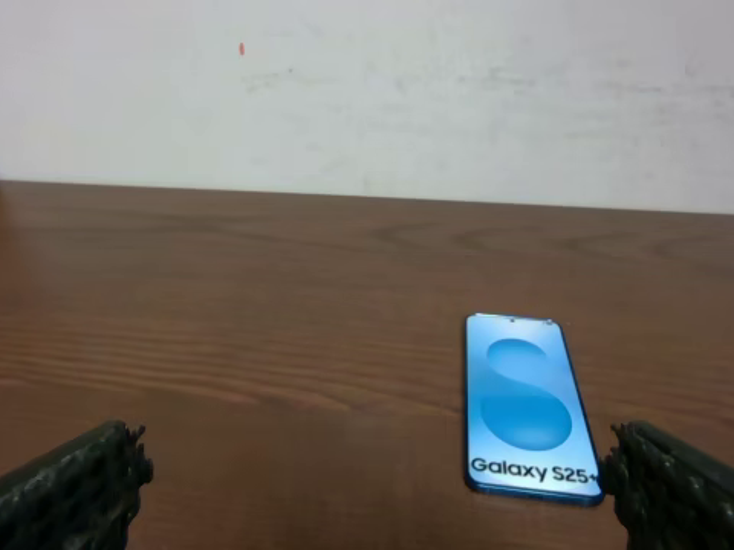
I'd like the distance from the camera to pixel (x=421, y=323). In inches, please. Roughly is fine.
Around 16 in.

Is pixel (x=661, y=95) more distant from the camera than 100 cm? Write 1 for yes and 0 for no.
0

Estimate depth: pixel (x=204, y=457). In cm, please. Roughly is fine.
About 29 cm.

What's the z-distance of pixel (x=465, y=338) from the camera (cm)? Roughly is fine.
It's about 37 cm away.

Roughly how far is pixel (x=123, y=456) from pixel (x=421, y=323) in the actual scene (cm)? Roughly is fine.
~32 cm

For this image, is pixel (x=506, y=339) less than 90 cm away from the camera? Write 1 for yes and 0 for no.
1

